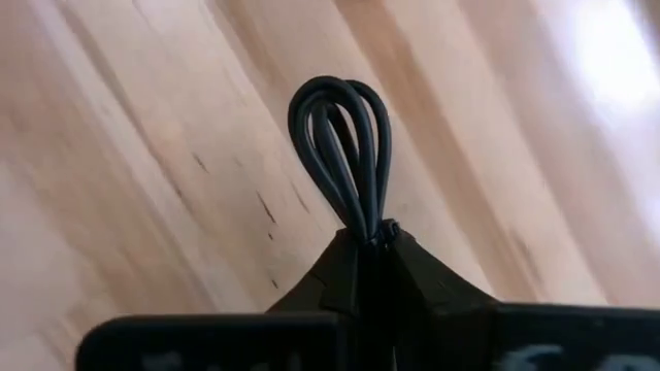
Input: how much further back is the spot at (623,215) compared to the spot at (384,127)
Measure in mm.
Output: About 43 mm
